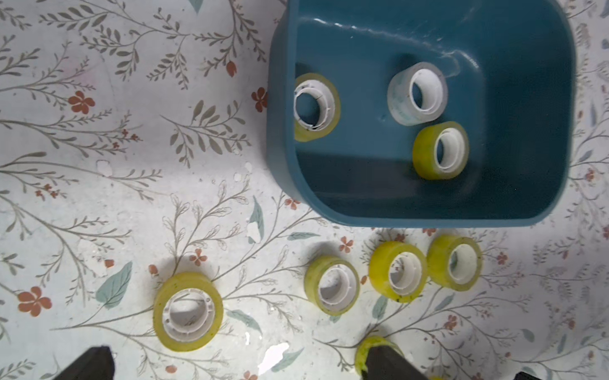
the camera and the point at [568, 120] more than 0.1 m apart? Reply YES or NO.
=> YES
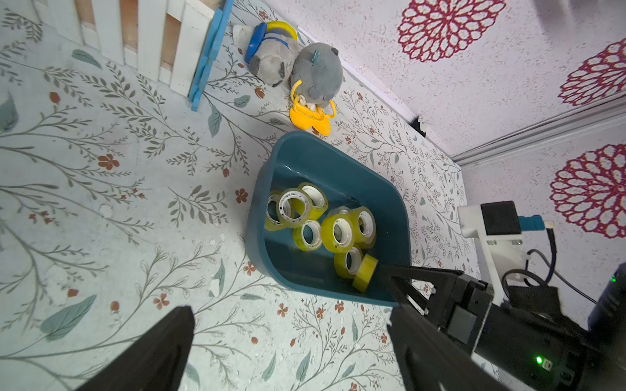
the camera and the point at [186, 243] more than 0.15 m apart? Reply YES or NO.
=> YES
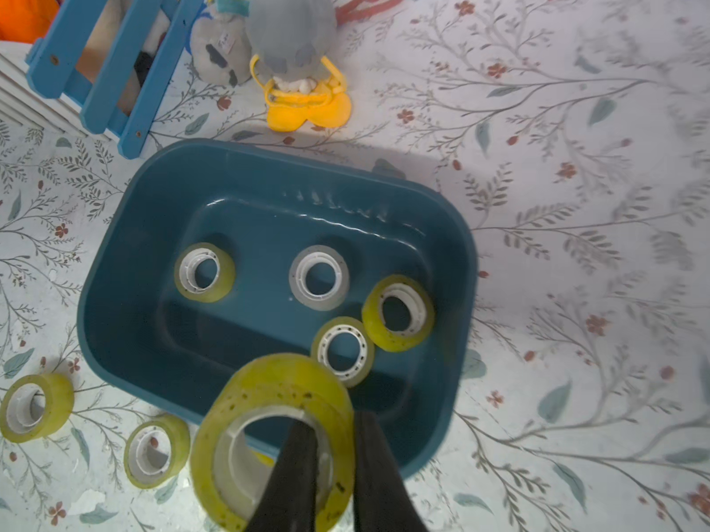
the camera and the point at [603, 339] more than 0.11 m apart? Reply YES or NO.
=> YES
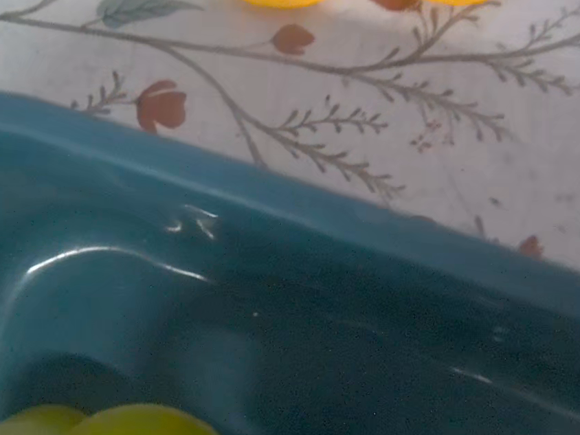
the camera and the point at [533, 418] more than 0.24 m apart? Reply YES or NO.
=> NO
